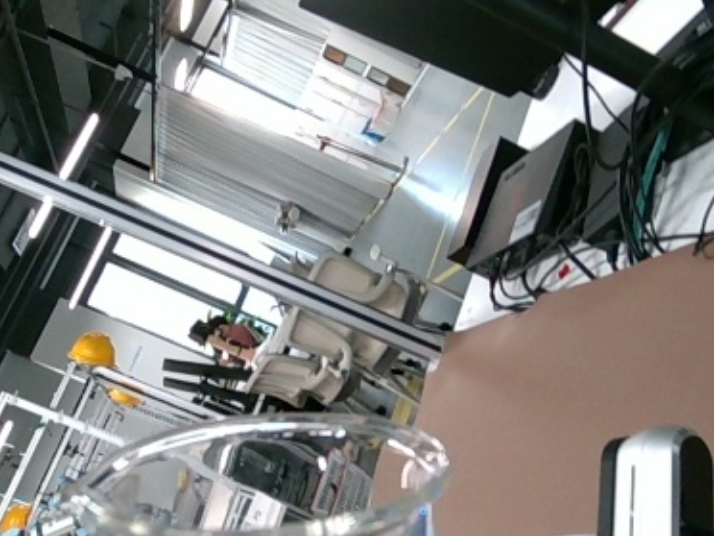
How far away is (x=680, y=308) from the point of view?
0.690 meters

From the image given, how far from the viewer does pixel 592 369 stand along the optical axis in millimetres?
794

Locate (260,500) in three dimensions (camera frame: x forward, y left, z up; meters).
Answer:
(0.131, 0.017, -0.042)

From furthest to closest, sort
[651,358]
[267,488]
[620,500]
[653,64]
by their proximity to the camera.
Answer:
[653,64]
[651,358]
[620,500]
[267,488]

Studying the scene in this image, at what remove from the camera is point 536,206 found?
1.040 metres

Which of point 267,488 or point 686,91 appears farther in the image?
point 686,91

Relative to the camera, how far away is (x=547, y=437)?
2.677 feet

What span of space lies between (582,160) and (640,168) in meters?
0.229

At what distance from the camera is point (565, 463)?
76.1 cm

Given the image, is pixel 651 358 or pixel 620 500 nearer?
pixel 620 500

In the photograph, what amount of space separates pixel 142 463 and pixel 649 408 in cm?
62.7

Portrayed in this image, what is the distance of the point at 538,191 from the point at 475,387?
29.5 centimetres

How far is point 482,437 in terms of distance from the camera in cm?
98.4

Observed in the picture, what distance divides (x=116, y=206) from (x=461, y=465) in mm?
677

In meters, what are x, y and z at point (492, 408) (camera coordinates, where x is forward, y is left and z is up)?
(0.997, -0.183, -0.190)

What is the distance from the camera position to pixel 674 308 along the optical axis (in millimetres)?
697

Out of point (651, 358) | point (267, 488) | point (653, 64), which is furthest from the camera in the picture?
point (653, 64)

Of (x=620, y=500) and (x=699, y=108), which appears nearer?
(x=620, y=500)

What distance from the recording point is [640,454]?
0.213m

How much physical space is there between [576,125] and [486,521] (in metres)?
0.541

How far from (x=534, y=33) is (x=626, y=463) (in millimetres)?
619

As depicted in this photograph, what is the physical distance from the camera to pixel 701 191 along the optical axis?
752 millimetres

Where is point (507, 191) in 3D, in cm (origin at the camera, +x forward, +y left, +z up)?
(119.5, -24.0, 12.1)
